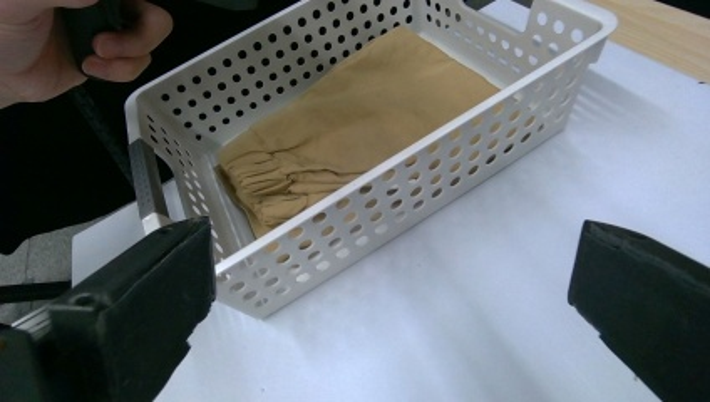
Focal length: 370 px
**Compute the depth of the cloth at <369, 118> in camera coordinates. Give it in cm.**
about 30.0 centimetres

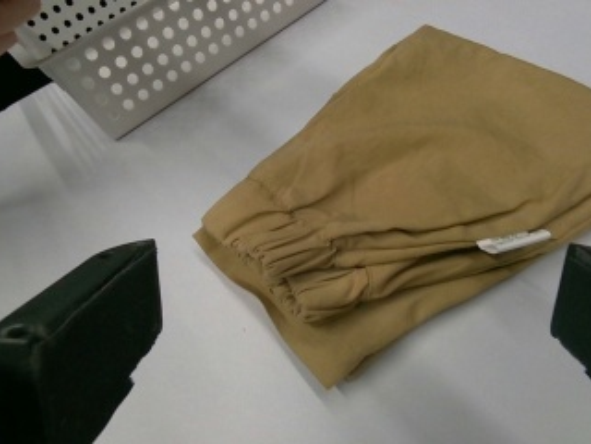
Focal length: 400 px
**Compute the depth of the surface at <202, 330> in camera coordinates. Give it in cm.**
about 22.3 centimetres

